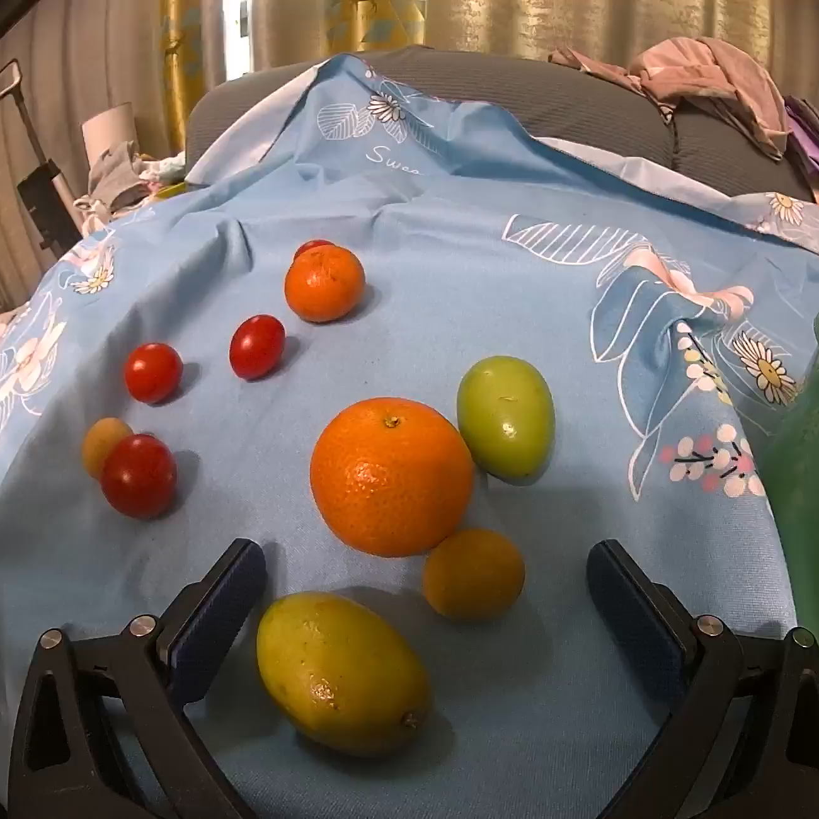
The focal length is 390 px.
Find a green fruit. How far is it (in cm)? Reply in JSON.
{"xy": [506, 402], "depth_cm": 12.0}
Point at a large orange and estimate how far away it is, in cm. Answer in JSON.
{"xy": [390, 473], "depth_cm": 9.3}
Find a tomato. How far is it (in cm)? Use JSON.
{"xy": [138, 473], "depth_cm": 10.5}
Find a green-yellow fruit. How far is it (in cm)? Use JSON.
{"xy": [337, 670], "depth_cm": 6.4}
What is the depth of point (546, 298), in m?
0.203
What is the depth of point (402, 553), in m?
0.098
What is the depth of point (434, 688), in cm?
8.5
